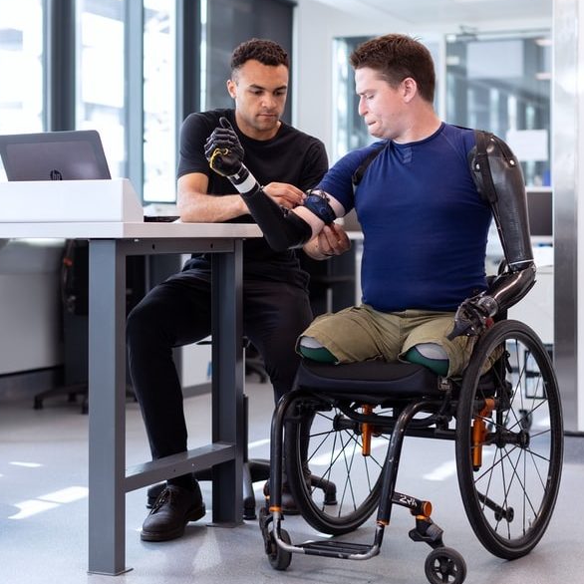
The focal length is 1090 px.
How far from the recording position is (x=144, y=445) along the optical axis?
3.90 m

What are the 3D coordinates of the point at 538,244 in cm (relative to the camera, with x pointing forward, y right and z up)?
(529, 120, 23)

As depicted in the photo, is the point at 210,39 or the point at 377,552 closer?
the point at 377,552

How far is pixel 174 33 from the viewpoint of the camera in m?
6.64

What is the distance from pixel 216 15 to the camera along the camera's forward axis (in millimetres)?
6880

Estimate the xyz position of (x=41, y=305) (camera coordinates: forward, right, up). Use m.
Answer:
(5.23, -1.21, -0.06)

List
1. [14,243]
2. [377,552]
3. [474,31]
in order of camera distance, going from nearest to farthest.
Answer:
[377,552], [14,243], [474,31]

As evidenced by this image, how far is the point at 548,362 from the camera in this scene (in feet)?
8.05

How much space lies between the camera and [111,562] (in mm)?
2284

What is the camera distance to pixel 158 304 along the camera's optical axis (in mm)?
2767

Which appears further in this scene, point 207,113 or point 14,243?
point 14,243

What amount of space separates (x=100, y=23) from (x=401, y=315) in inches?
156

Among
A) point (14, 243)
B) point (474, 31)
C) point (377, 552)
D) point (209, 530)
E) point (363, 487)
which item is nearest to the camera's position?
point (377, 552)

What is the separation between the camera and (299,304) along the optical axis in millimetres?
2833

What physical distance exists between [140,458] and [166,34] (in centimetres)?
359

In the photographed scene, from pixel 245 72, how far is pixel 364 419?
109 centimetres

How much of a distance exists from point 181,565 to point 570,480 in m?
1.42

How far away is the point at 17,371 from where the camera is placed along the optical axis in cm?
510

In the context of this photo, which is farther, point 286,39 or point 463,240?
point 286,39

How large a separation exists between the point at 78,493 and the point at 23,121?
2.62 metres

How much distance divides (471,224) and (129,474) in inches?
36.2

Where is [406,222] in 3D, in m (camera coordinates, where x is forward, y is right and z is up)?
(2.37, 0.25, 0.15)

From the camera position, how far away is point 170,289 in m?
2.81
